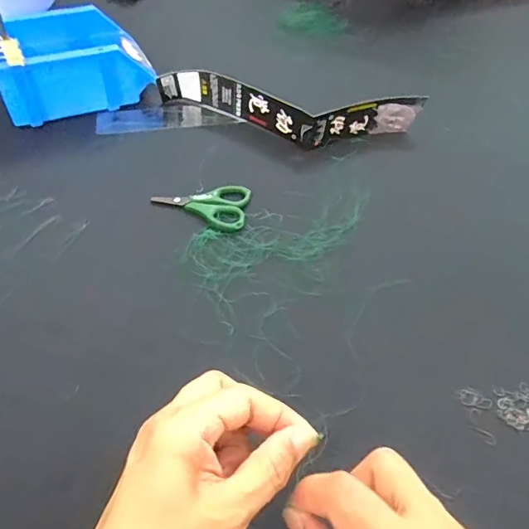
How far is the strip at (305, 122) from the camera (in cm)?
55.2
